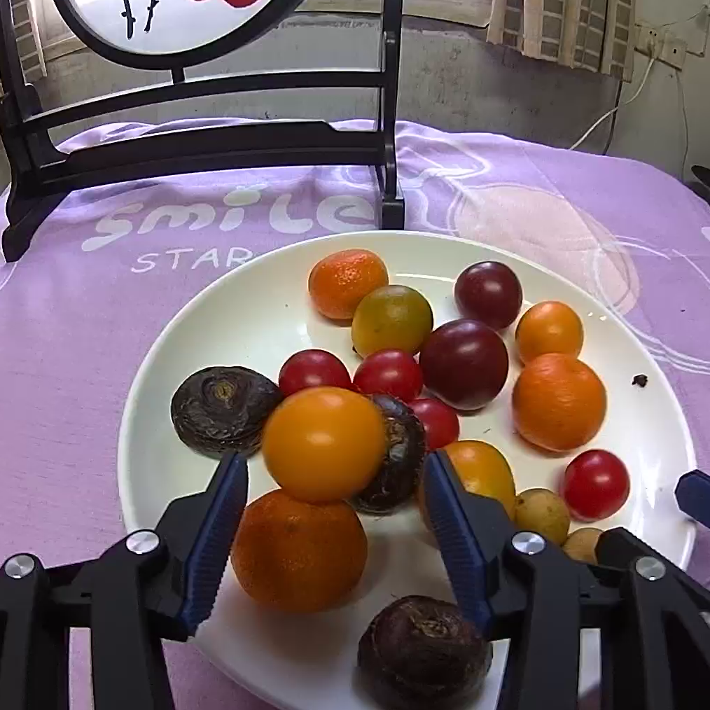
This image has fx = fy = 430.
Operator: Not the length, the width: how wide is the orange tomato @ column 326, row 435 (centimetres)? Format: JSON
Robot: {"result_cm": 3.8}
Operator: Need depth of the orange tomato @ column 326, row 435 from the camera. Answer in centimetres. Format: JSON
Robot: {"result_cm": 12.0}
Operator: Camera distance of the orange fruit @ column 299, row 555 (centimetres)? Format: JSON
Robot: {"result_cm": 12.0}
Operator: What depth would a depth sensor at the camera report for the white plate (centimetres)? Format: JSON
Robot: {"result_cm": 22.5}
